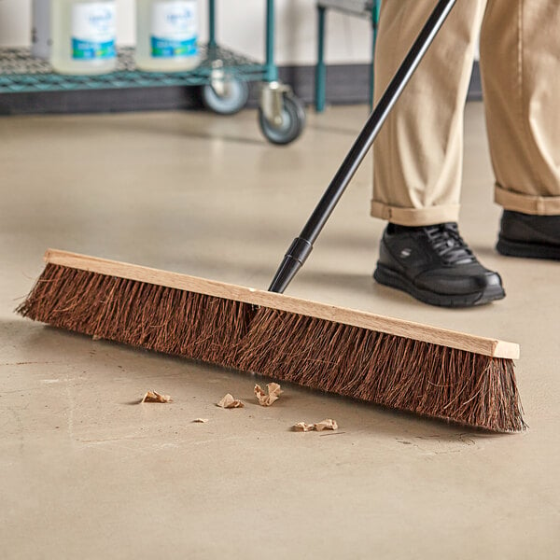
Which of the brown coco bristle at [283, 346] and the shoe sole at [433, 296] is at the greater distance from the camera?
I'd go with the shoe sole.
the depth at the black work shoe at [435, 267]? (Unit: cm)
The black work shoe at [435, 267] sits about 328.3 centimeters away.
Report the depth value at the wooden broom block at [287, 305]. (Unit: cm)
Around 276.3 centimeters.
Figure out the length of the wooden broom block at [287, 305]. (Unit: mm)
Estimated 824 millimeters.
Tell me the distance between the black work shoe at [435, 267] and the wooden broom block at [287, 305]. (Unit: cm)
Looks like 60.6 centimeters.
